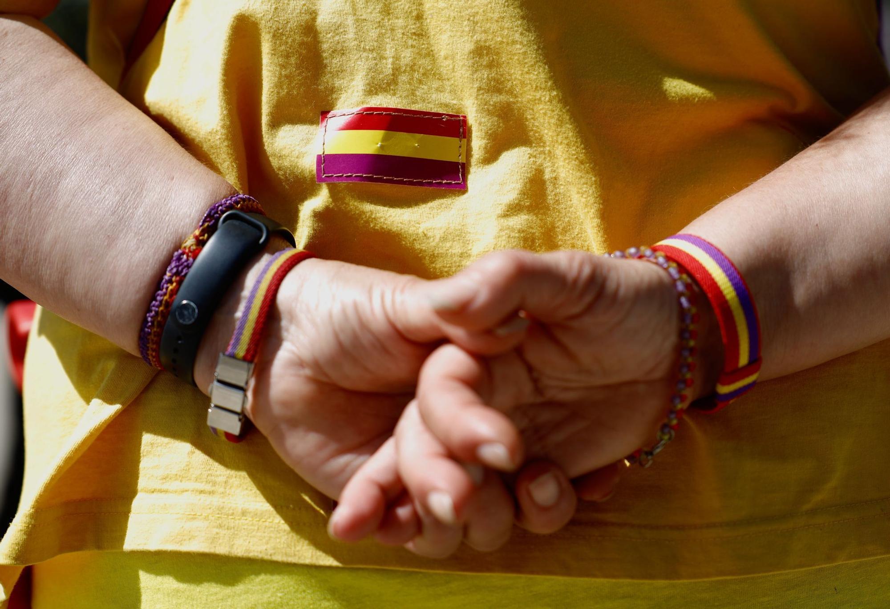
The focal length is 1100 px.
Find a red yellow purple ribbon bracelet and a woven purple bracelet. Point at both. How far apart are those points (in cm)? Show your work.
Red yellow purple ribbon bracelet: pixel (246, 347), depth: about 35.2 cm
Woven purple bracelet: pixel (180, 274), depth: about 35.9 cm
Offset across the image: about 3.3 cm
Depth offset = 35.9 - 35.2 = 0.7 cm
Total distance = sqrt(offset across the image^2 + depth offset^2) = sqrt(3.3^2 + 0.7^2) = 3.4 cm
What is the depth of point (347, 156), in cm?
38.3
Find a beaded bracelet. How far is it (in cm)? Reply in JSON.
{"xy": [684, 352], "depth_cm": 34.8}
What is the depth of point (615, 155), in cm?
39.3
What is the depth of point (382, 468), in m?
0.340
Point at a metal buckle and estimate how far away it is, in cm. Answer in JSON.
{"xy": [228, 394], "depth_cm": 35.4}
